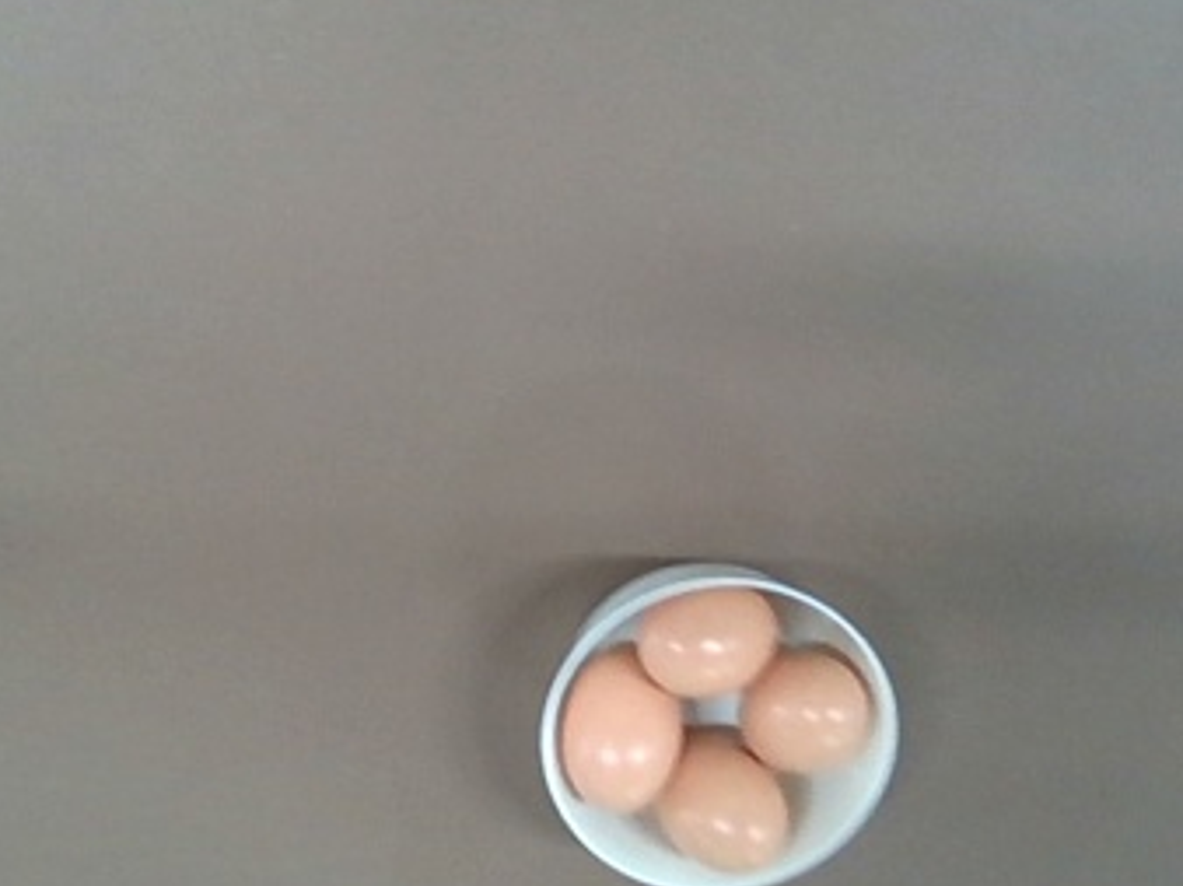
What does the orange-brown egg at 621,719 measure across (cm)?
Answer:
about 4.1 centimetres
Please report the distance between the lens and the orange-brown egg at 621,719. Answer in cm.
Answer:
about 46.8 centimetres
